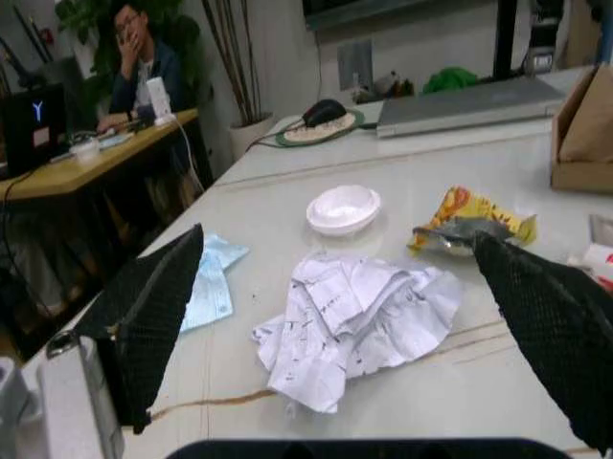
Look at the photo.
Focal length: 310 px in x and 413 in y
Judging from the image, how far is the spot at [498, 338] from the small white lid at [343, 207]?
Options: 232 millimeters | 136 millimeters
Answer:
232 millimeters
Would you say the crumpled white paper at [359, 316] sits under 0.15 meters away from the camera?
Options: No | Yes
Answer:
No
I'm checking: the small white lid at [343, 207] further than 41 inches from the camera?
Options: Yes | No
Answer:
No
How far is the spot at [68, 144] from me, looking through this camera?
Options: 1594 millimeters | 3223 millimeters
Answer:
1594 millimeters
